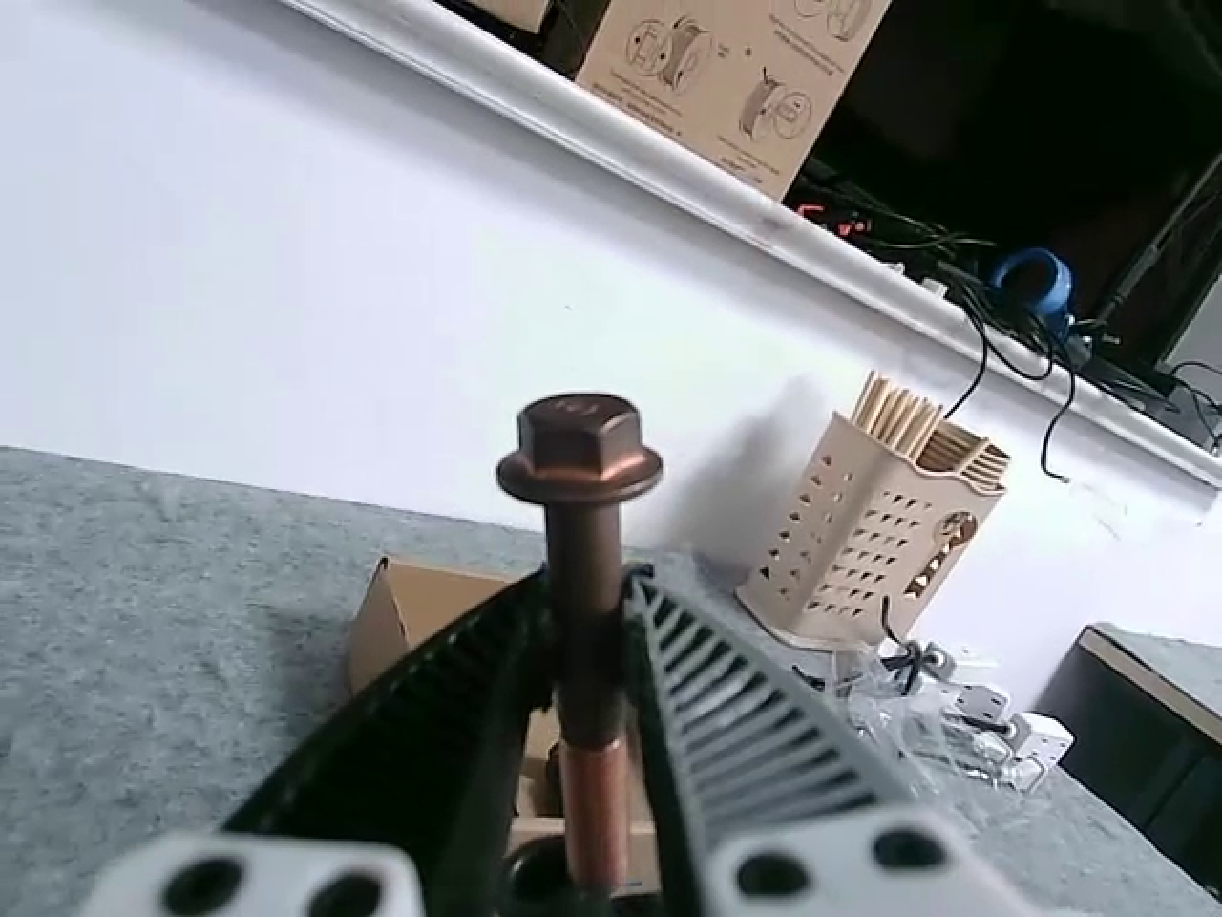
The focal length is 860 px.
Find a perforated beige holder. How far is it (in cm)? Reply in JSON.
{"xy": [875, 526], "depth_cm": 59.6}
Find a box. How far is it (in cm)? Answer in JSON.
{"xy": [736, 77], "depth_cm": 54.1}
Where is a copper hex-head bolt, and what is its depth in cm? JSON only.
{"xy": [579, 463], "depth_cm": 10.8}
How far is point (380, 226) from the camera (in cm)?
44.7
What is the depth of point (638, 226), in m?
0.53
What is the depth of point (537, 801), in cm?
34.1
